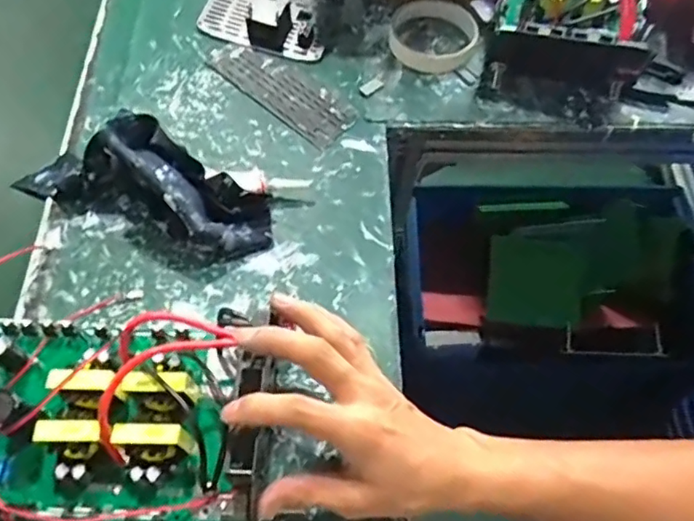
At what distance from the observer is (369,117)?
0.527m

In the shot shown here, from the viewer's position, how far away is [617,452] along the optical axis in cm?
39.0

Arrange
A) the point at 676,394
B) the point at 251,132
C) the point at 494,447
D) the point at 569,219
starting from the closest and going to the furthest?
the point at 494,447
the point at 251,132
the point at 676,394
the point at 569,219

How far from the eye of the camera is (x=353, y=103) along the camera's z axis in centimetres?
53.3

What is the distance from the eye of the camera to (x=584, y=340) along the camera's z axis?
0.943 metres

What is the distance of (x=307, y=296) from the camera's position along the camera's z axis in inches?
17.35

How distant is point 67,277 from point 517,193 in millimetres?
901

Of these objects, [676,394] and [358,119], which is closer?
[358,119]

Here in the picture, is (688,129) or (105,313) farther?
(688,129)

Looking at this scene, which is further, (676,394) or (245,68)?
(676,394)

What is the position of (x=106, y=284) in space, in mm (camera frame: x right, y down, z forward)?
(-187, 19, 430)

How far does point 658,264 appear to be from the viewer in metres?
1.060

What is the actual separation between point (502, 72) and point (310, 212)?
9.09 inches

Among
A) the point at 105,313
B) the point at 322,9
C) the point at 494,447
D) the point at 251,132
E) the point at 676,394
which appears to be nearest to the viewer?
the point at 494,447

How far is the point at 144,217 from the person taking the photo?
1.502ft

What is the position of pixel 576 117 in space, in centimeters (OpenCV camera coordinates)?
(21.2, -13.2, 53.6)

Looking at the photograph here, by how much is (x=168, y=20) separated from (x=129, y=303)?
319 mm

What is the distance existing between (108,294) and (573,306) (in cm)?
89.9

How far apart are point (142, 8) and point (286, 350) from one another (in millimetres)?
442

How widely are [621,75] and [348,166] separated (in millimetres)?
242

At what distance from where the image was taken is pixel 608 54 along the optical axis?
0.481 metres

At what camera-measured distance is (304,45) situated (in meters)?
0.561

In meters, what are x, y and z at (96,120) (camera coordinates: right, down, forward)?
(-0.229, -0.128, 0.508)
